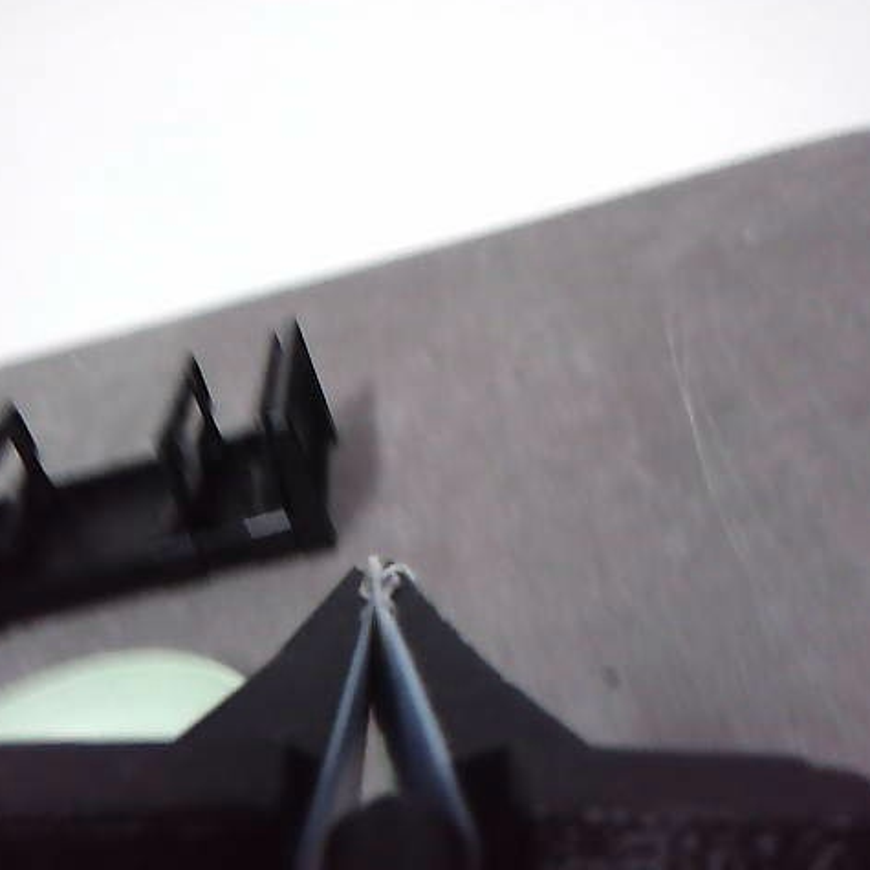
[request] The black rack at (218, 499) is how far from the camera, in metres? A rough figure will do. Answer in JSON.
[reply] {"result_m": 0.47}
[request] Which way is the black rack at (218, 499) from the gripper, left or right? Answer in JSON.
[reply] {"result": "left"}
